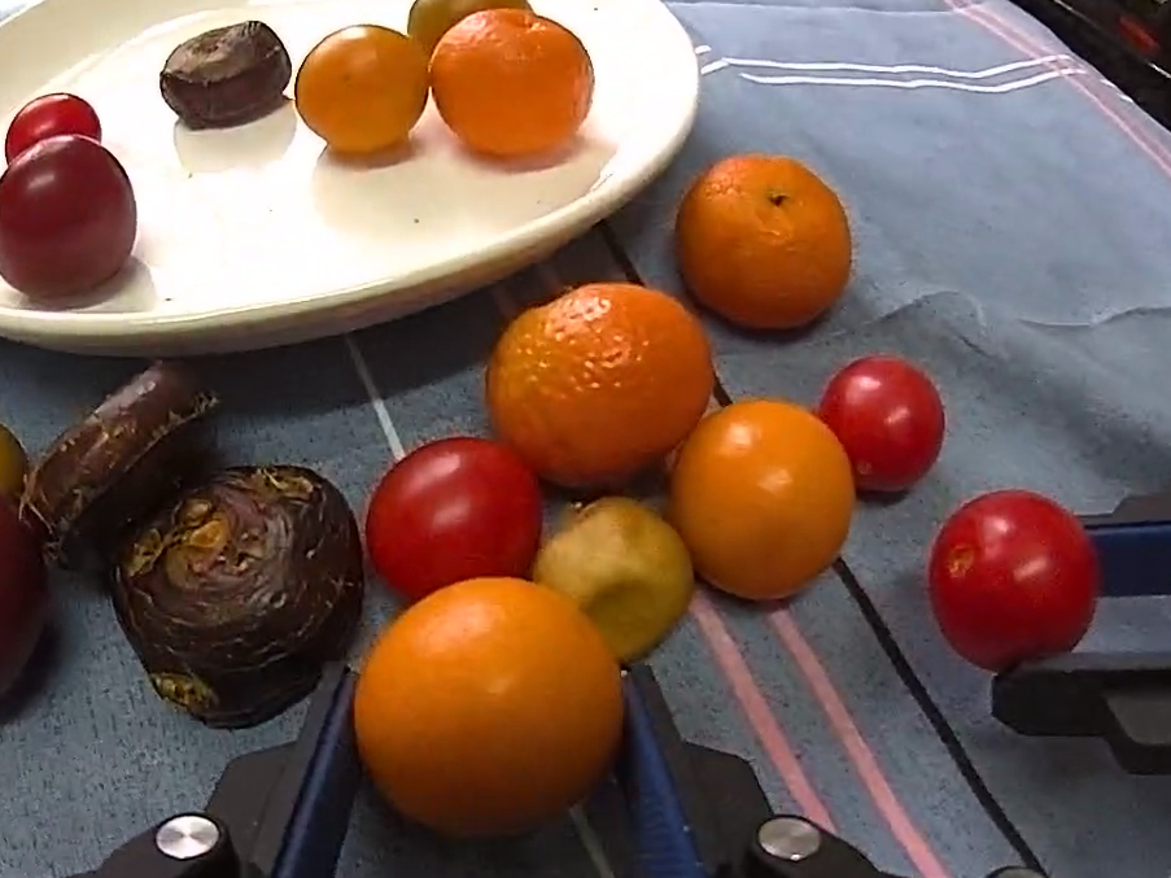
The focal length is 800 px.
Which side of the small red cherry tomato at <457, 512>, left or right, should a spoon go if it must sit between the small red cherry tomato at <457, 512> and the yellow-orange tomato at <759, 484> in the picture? Right
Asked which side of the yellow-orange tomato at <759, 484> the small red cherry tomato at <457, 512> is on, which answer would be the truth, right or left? Left
